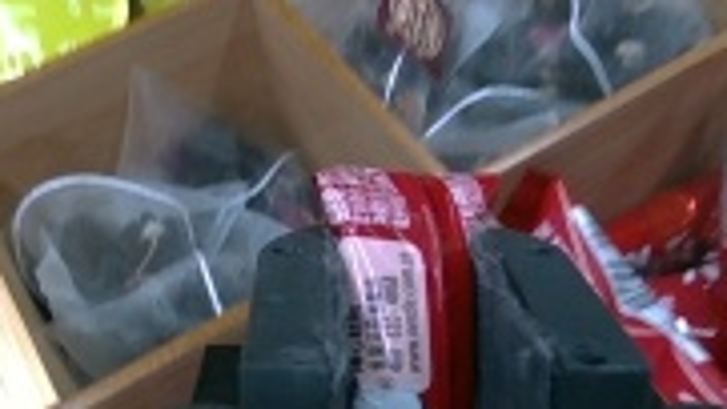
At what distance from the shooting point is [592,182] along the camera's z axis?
0.161m

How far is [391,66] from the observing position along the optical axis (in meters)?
0.166

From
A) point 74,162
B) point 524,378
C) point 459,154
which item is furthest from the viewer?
point 74,162

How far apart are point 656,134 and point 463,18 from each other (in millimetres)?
47

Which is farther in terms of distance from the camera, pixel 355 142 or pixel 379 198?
pixel 355 142

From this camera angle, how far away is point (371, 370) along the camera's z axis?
0.082 m

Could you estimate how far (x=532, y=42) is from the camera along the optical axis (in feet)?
0.577

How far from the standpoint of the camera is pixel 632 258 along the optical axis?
6.69 inches

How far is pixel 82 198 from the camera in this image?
15.7 centimetres

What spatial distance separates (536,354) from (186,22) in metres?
0.124

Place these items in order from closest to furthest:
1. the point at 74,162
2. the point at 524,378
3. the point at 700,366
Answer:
the point at 524,378
the point at 700,366
the point at 74,162

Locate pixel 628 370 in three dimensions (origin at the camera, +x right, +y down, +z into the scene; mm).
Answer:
(20, 13, 67)

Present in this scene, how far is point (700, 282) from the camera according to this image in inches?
5.85

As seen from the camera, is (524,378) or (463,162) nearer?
(524,378)

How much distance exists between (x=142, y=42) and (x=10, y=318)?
0.212 feet

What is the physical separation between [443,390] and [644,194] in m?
0.108

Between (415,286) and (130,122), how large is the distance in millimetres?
110

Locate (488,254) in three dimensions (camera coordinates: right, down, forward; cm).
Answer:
(1.2, 0.5, 8.5)

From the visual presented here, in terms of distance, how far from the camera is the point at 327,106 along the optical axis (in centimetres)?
16.6

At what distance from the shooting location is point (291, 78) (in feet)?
0.576

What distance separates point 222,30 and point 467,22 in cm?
5.1

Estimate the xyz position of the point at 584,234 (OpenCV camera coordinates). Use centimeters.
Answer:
(3.5, 0.5, 14.1)

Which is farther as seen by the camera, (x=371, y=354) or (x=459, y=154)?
(x=459, y=154)
